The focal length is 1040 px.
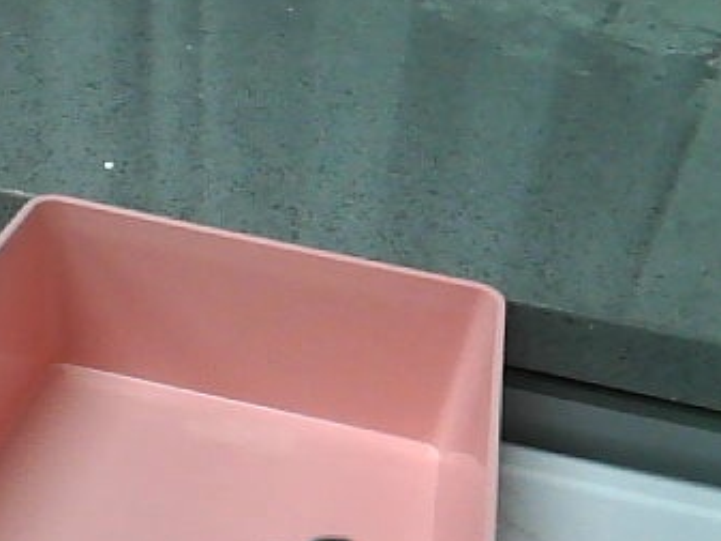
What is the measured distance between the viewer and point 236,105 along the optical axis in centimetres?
65.7

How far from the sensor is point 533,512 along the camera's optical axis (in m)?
0.520

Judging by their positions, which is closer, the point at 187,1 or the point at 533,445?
the point at 533,445

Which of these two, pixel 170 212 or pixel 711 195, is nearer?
pixel 170 212

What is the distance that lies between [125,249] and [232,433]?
10.8 centimetres

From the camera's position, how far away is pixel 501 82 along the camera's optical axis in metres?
0.757

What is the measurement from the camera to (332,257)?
50.3 centimetres

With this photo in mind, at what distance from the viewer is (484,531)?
1.215ft

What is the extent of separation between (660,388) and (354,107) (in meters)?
0.273

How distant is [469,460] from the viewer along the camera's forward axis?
448mm

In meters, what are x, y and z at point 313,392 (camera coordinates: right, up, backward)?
(-0.024, -0.063, -0.540)

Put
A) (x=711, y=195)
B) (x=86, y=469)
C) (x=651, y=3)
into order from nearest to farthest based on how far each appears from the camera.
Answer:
(x=86, y=469)
(x=711, y=195)
(x=651, y=3)

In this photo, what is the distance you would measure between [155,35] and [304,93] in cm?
12.4

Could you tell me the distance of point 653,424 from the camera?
0.543m

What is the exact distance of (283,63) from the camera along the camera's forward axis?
72.7 centimetres

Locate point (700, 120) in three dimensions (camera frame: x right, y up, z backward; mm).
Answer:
(234, 102, -749)

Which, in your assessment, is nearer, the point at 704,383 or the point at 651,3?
the point at 704,383

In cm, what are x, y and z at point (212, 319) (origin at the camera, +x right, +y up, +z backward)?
(-7.5, -2.5, -52.7)

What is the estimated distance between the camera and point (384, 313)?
20.15 inches

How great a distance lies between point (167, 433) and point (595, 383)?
0.218m

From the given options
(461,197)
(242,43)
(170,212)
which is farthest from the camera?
(242,43)

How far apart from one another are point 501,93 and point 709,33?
0.900 ft

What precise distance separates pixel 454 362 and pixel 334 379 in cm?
6.2
